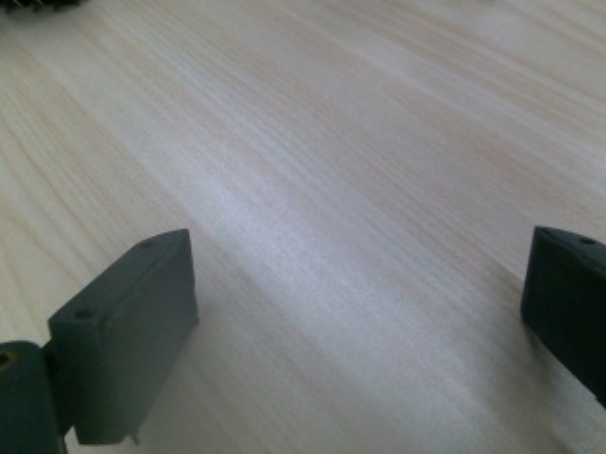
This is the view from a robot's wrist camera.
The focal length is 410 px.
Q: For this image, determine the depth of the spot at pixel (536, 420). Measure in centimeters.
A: Maybe 8.8 cm.
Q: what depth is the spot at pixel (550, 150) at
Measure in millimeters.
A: Close to 122 mm.
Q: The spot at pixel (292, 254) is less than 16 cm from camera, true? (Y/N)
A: Y.
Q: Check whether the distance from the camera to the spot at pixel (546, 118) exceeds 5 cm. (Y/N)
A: Y.
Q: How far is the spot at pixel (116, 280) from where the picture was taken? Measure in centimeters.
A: The spot at pixel (116, 280) sits about 6.9 cm away.
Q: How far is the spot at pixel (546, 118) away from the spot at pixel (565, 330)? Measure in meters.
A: My estimate is 0.082 m.
